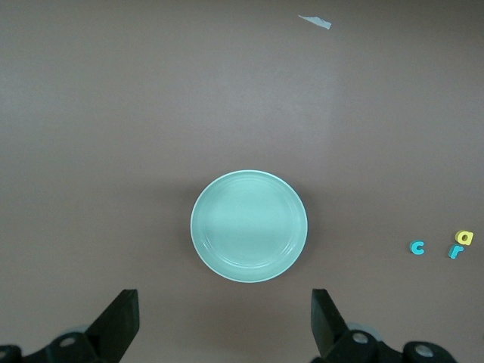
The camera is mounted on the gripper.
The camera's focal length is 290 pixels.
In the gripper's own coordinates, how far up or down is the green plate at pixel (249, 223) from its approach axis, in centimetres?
Down 3.6 centimetres
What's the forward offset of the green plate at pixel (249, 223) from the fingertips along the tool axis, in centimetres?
34.8 centimetres
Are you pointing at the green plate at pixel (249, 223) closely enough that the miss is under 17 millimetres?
No
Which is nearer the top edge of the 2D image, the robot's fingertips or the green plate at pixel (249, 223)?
The green plate at pixel (249, 223)
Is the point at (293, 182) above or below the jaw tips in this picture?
Above
